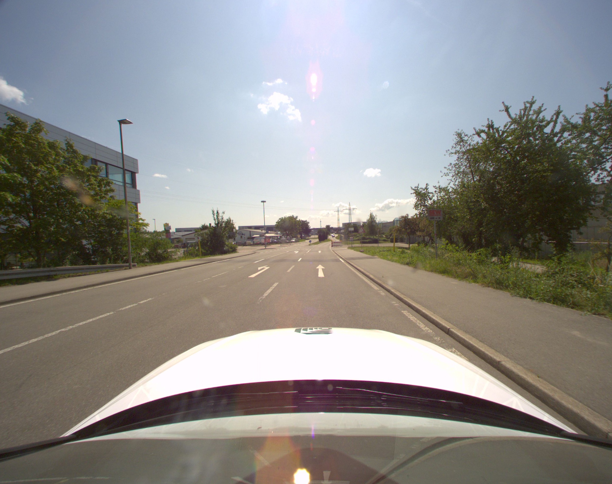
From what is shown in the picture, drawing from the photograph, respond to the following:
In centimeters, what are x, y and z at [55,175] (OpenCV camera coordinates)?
(-1173, -294, 1055)

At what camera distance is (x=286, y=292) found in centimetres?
689

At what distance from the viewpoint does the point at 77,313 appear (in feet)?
17.0

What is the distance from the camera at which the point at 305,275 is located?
10275mm

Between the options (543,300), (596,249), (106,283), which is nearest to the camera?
(543,300)

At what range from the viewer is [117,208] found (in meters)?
14.1

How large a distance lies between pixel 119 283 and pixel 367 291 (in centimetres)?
952

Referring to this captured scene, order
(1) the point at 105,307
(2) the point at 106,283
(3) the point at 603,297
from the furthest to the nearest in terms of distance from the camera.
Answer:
1. (2) the point at 106,283
2. (1) the point at 105,307
3. (3) the point at 603,297

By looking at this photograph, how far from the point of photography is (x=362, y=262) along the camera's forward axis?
14.7 meters

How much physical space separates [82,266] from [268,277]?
9.78 m

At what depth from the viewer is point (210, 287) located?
25.7 feet

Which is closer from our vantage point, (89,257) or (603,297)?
(603,297)

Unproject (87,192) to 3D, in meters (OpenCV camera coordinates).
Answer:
(-11.86, -2.50, 12.19)

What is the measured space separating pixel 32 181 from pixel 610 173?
24.3 meters

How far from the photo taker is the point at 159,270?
12.5 metres

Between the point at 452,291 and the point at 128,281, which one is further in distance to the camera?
the point at 128,281

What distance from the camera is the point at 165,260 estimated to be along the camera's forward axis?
17562mm

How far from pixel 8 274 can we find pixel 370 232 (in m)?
60.1

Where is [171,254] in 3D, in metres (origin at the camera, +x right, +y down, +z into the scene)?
(-10.89, 1.05, 17.95)

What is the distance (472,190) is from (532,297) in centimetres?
702

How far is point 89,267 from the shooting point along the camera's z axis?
10978 millimetres

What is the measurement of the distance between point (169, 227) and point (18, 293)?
70016 mm
